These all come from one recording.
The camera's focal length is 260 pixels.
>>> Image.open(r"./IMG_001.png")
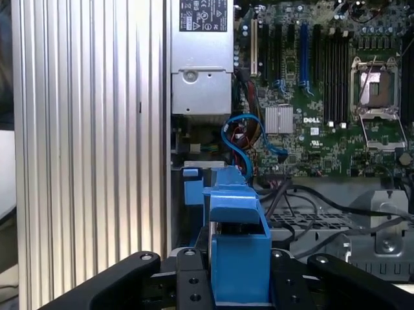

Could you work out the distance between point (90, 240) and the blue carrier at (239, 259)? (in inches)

15.9

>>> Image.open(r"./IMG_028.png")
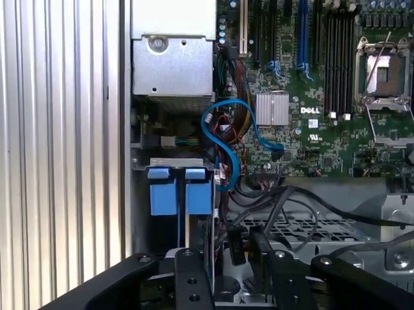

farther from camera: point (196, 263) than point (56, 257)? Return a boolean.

False

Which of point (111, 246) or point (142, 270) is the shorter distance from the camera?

point (142, 270)

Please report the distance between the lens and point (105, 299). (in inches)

3.5

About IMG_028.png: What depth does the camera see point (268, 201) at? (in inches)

13.8

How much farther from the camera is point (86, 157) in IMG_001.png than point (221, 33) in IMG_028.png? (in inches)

3.8

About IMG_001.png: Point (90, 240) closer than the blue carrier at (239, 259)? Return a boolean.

False

